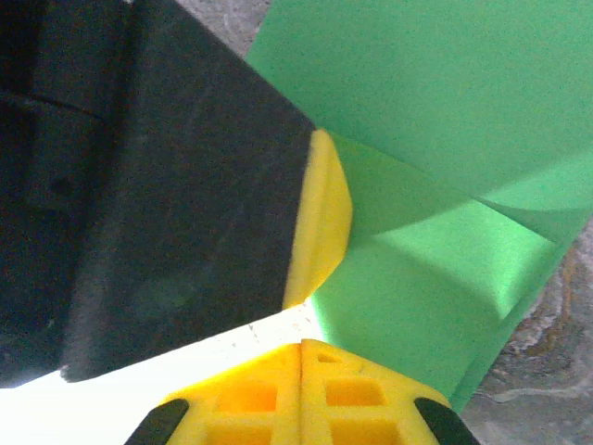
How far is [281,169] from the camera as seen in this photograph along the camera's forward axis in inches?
2.55

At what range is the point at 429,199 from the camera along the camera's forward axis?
9.3cm

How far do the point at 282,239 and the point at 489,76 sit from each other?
0.064m

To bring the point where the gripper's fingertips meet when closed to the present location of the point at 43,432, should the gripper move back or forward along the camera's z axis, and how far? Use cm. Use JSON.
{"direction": "forward", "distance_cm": 10.3}

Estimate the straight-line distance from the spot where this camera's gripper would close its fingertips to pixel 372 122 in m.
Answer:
0.066

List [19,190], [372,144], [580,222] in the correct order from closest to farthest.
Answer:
[19,190], [580,222], [372,144]

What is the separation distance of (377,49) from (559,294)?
75 mm

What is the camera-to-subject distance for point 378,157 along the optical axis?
99mm

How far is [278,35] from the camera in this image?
11.1 centimetres

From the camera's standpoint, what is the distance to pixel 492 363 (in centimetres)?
8.9

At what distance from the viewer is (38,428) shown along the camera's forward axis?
19.8 cm

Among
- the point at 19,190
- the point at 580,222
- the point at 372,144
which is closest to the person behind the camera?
the point at 19,190

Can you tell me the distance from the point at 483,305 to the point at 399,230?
0.027 metres

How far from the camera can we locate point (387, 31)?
9.5 cm

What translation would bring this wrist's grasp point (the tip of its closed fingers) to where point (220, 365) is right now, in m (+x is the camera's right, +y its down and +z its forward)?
(-0.029, 0.017, 0.038)

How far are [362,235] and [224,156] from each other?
55 millimetres

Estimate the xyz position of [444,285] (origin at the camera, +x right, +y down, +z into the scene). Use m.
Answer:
(0.038, 0.016, 0.093)

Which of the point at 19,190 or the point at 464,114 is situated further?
the point at 464,114

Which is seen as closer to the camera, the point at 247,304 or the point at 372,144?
the point at 247,304

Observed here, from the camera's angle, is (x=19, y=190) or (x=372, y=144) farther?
(x=372, y=144)

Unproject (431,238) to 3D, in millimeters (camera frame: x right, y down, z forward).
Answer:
(35, 4, 94)

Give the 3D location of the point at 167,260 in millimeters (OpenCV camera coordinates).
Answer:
(-20, 6, 54)

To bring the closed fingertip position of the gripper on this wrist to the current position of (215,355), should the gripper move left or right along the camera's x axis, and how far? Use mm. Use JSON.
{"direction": "left", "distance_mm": 31}

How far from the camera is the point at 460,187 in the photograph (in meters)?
0.090

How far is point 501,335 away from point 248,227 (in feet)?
0.226

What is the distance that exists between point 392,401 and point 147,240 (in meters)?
0.049

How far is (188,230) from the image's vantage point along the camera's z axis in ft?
0.184
